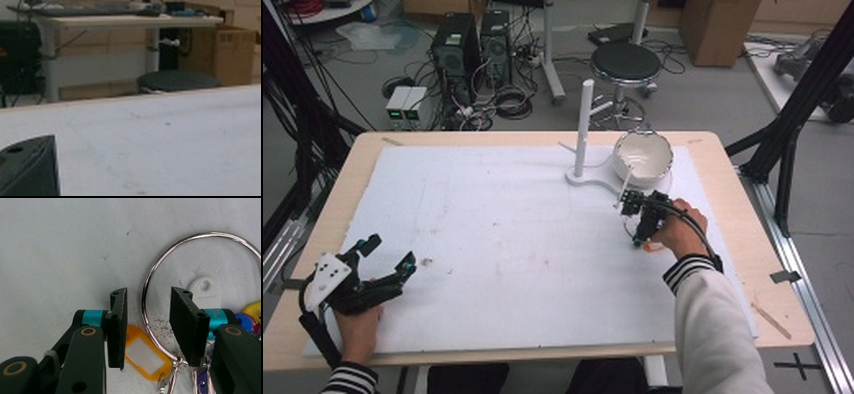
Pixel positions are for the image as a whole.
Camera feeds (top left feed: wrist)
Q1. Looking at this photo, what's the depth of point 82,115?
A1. 0.45m

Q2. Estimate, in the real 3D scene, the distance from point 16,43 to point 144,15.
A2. 0.65m

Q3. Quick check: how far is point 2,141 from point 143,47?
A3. 1.81m

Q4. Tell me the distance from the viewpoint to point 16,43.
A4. 1.99m

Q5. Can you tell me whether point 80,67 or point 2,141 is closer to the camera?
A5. point 2,141

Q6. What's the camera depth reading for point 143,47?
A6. 2.13m

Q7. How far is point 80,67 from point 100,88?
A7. 0.15m

